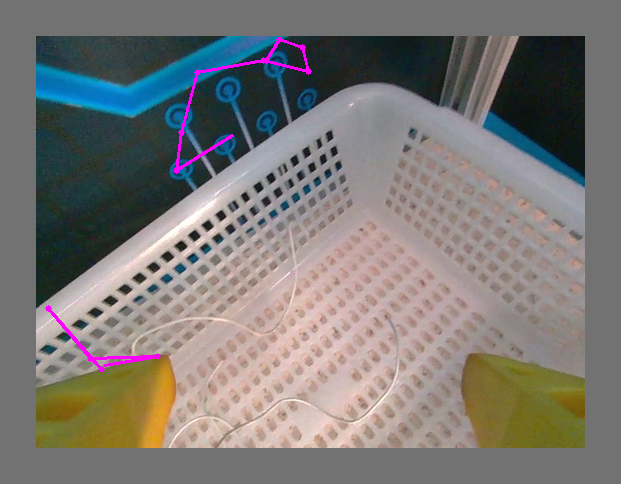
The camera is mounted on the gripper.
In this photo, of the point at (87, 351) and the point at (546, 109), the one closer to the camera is the point at (87, 351).
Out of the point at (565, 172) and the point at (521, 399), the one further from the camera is the point at (565, 172).
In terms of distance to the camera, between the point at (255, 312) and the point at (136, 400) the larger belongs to the point at (255, 312).
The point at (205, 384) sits 0.258 meters from the camera.
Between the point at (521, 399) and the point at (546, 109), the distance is 0.335 meters.
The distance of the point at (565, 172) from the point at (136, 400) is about 0.383 meters.
